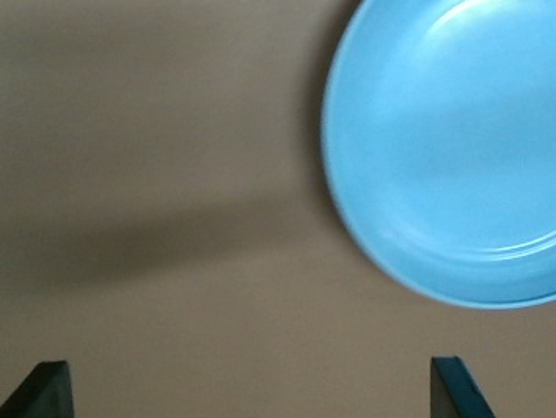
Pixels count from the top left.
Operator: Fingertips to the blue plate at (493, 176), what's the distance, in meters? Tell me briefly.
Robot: 0.192 metres in a straight line.
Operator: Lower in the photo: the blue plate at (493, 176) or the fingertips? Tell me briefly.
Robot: In the photo, the fingertips appear lower than the blue plate at (493, 176).
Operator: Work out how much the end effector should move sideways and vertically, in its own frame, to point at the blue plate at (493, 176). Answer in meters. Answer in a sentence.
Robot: The gripper should go 0.116 metres to the right and 0.026 metres up.
